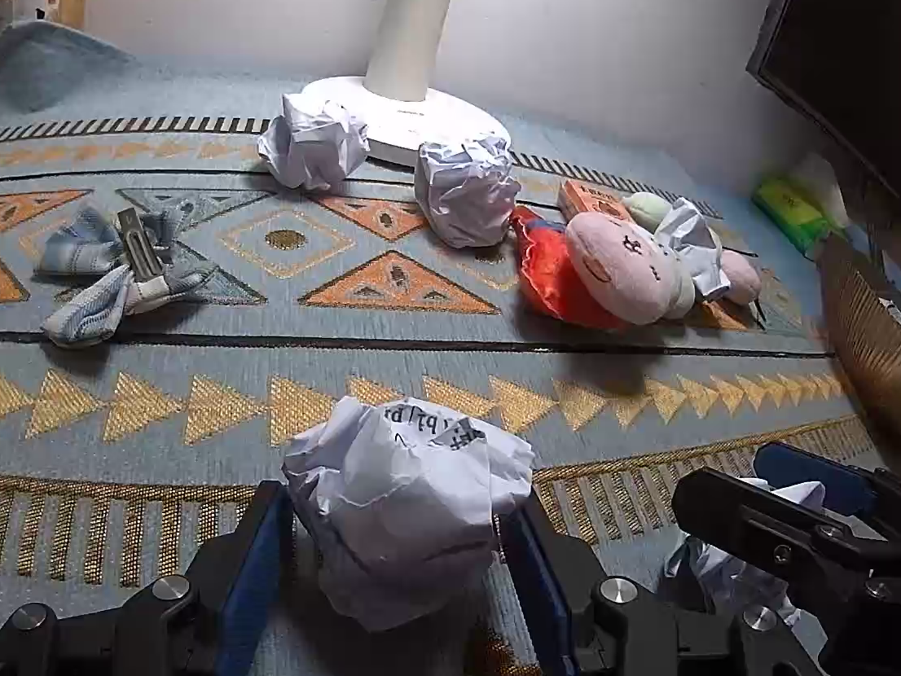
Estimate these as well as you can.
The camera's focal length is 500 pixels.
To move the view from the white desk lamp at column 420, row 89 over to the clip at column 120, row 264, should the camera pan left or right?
Left.
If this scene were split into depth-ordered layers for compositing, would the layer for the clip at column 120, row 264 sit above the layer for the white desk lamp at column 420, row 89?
Yes.
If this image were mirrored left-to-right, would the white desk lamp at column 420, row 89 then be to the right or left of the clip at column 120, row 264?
Left.
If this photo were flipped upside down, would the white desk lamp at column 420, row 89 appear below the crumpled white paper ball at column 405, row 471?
Yes.
